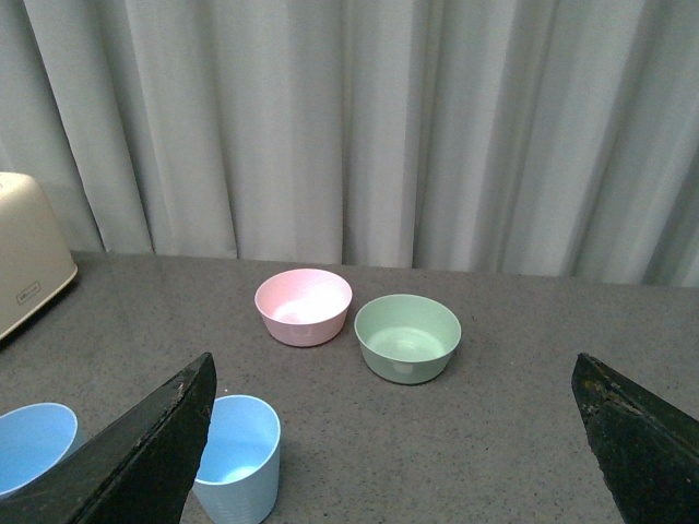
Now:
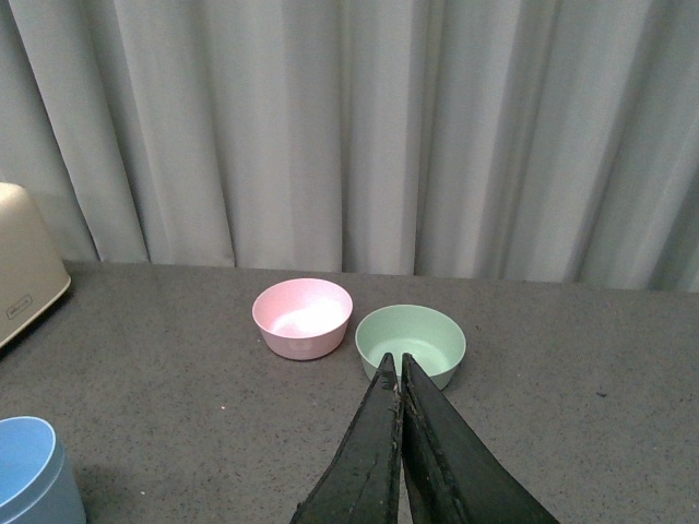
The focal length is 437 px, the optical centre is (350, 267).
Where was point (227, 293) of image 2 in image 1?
[230, 283]
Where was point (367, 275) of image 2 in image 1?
[366, 267]
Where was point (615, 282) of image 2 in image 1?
[608, 276]
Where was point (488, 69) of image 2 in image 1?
[486, 67]
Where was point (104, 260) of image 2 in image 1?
[109, 250]
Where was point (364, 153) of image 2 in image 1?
[364, 148]
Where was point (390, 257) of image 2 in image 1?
[389, 249]
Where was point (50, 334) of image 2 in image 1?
[58, 320]
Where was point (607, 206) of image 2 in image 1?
[601, 202]
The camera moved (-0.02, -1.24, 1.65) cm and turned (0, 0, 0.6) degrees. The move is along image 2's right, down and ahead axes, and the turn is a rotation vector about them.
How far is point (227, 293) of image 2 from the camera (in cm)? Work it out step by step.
Same point in image 1: (230, 283)
Lens distortion: small
Corrected for the turn = (230, 283) rotated by (0, 0, -0.6) degrees = (230, 284)
Shift in y = 284 − 293 = -9 px, too small to triangulate
Depth ≈ 62.7 cm
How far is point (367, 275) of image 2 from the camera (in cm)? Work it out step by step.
Same point in image 1: (366, 267)
Lens distortion: small
Corrected for the turn = (366, 267) rotated by (0, 0, -0.6) degrees = (366, 267)
Shift in y = 267 − 275 = -8 px, too small to triangulate
Depth ≈ 67.2 cm
